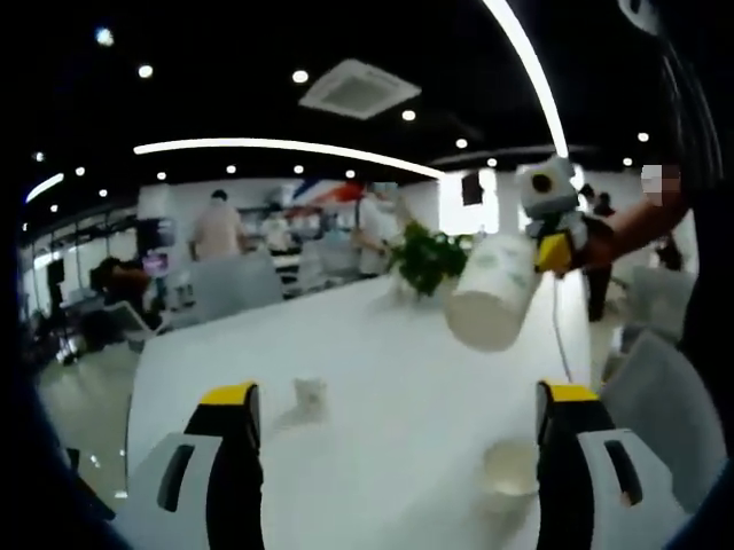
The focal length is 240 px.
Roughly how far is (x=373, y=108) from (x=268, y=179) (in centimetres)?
333.9

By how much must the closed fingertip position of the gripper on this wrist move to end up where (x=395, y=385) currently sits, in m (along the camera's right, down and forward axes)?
(0.006, 0.154, 0.329)

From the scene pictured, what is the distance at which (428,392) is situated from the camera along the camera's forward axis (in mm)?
424

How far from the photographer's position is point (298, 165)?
479.0 centimetres

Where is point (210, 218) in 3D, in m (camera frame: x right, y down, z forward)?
(-1.837, -0.642, 1.889)

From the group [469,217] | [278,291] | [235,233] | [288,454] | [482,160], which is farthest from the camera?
[469,217]

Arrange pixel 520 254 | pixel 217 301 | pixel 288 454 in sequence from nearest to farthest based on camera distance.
pixel 520 254
pixel 288 454
pixel 217 301

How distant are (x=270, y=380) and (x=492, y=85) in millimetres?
3434

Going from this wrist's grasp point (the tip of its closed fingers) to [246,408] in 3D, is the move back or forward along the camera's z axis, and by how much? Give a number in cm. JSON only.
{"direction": "back", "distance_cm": 4.9}

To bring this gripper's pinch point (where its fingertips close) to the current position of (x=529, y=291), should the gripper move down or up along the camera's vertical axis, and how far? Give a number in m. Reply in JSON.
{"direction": "up", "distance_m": 0.044}

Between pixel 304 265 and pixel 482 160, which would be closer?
pixel 304 265

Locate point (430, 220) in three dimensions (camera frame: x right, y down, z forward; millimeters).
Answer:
(927, -1523, 5881)

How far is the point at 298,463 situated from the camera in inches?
9.98

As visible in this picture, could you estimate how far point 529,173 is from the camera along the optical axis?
237 millimetres

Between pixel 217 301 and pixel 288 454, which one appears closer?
pixel 288 454

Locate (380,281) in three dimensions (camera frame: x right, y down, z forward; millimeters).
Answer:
(-76, -5, 1437)

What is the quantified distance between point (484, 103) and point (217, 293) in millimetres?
3674

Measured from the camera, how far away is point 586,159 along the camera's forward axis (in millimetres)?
3427

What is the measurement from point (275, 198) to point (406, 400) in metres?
5.29

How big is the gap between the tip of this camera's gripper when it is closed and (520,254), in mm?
129

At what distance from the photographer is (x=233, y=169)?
378.3 centimetres

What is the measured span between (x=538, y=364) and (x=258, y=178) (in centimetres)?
550.2

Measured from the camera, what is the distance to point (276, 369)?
505 millimetres

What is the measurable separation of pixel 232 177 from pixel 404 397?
531.3cm

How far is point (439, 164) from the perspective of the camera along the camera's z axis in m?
5.07

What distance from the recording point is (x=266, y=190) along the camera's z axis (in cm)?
443.3

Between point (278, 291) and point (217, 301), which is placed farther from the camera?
point (278, 291)
